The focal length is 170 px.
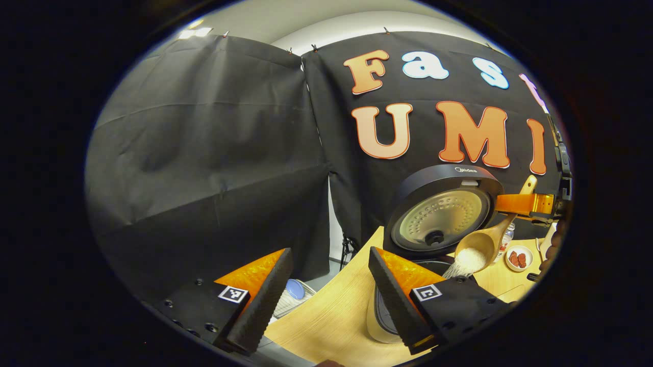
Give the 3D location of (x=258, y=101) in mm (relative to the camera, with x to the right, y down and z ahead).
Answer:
(-333, -470, 654)

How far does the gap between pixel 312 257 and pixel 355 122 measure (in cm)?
106.1

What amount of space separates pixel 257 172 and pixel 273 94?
50.3 centimetres

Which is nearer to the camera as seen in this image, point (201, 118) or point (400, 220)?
point (400, 220)

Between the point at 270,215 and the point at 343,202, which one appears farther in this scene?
the point at 343,202

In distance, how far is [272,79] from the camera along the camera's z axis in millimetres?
711

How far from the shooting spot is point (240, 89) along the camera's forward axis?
55.9cm

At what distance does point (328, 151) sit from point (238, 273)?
1021mm

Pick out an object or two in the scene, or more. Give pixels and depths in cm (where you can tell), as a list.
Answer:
- wooden spoon [482,247]
- rice cooker [441,216]: 25.0 cm
- desk [331,316]

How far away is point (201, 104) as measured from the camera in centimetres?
42.3

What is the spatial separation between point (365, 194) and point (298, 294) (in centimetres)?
95.2

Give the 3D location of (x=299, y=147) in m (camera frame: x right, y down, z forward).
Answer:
(-0.151, -0.244, 0.888)

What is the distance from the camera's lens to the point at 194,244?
42.4cm

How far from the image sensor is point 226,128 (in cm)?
53.6

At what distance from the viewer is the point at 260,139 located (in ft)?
2.227

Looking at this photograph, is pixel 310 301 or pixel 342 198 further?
pixel 342 198

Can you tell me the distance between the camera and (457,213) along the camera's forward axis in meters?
0.232

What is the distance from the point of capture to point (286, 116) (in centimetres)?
81.1
